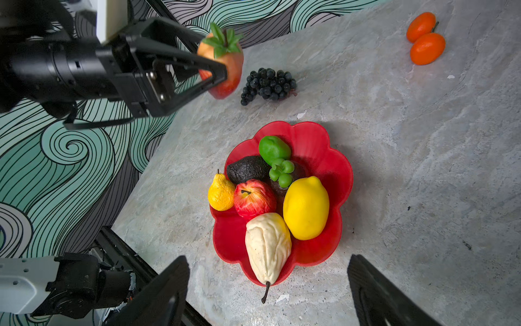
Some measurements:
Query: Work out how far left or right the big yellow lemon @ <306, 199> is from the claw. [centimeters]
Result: For the big yellow lemon @ <306, 199>: 5.2 cm to the right.
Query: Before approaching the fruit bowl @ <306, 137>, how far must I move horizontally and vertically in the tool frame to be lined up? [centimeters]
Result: To center the fruit bowl @ <306, 137> on the tool axis, the gripper moves 7.3 cm to the right and 2.6 cm down.
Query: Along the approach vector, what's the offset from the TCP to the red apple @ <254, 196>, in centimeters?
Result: 16.9 cm forward.
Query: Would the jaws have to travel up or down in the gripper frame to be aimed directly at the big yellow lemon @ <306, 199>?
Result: To aim directly at the big yellow lemon @ <306, 199>, the end effector must shift, in its own frame, down.
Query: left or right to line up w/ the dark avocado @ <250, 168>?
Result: Left, as far as I can tell.
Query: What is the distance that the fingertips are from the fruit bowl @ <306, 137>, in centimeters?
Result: Around 25.8 cm to the fruit bowl @ <306, 137>.
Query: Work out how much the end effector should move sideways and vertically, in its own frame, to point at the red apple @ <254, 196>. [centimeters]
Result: The in-plane displacement from the gripper axis to the red apple @ <254, 196> amounts to 1.8 cm to the left and 8.7 cm down.
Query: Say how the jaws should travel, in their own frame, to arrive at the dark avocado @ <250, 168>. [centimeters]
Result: The fingertips will meet the dark avocado @ <250, 168> after a gripper-frame move of 2.8 cm to the left, 7.4 cm down and 23.1 cm forward.
